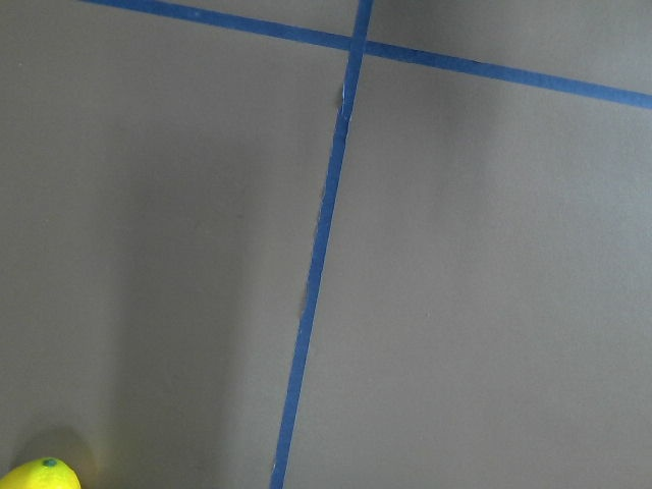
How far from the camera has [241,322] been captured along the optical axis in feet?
1.156

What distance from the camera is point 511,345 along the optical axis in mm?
357

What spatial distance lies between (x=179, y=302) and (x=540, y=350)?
0.275 metres

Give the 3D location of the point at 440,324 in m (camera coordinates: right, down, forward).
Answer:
(0.085, 0.062, 0.355)

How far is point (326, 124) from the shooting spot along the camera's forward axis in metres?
0.345

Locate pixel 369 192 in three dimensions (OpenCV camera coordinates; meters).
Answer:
(0.031, -0.038, 0.349)

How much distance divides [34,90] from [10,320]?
0.170m

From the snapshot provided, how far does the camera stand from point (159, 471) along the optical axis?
0.358 m

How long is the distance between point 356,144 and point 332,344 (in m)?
0.151

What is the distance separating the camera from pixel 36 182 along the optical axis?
13.56 inches

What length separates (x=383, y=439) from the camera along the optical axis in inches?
14.15

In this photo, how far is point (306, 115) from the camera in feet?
1.131

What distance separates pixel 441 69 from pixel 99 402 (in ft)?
1.166

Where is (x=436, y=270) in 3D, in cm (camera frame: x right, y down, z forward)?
(8.2, 2.1, 35.3)

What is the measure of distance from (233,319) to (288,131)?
145 mm

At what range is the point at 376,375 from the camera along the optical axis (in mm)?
357

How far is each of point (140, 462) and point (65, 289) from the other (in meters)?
0.142

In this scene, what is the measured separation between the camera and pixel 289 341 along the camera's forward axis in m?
0.354
